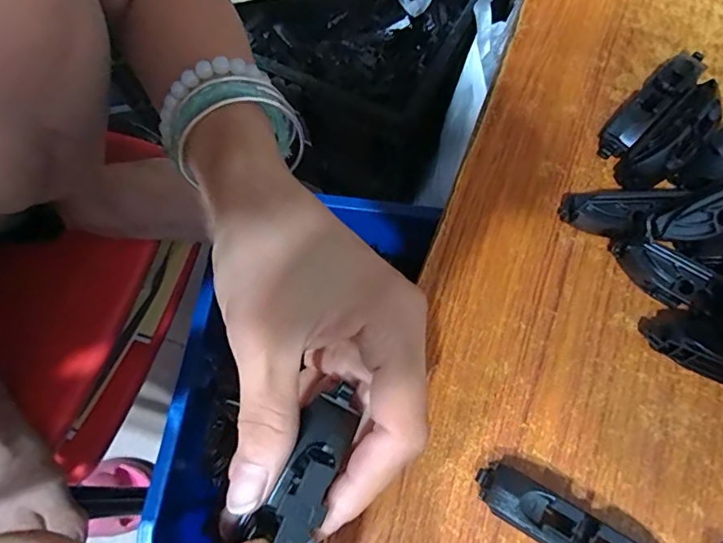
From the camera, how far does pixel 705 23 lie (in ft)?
0.921

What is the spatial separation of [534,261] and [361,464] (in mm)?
137

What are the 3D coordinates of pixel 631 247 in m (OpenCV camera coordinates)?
(0.123, -0.011, 0.215)

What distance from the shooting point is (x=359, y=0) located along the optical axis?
0.733m

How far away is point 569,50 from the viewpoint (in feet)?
0.903

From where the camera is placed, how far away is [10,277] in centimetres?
41.9

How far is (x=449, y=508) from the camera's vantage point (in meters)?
0.194

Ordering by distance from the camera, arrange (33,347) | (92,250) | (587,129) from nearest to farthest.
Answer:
(587,129), (33,347), (92,250)

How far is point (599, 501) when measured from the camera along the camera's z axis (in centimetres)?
19.3

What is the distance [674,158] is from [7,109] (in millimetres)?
290

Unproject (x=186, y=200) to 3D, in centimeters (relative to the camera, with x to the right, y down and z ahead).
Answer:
(-15.9, -6.5, 45.3)

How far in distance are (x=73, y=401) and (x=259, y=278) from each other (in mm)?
348

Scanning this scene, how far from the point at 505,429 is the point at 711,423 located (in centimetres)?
8.9

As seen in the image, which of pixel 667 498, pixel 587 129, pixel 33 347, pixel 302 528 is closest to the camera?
pixel 302 528

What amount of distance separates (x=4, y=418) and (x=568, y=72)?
18.00 inches

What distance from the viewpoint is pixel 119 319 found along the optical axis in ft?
1.470

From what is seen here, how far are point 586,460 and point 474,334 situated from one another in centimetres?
6.9

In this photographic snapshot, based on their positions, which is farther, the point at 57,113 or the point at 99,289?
the point at 99,289

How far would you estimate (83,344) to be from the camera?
0.428 meters

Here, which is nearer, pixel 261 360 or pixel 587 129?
pixel 261 360

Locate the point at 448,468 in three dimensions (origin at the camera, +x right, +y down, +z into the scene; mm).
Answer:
(36, 81, 199)

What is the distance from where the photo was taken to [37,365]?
406 millimetres

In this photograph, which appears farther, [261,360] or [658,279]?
[658,279]
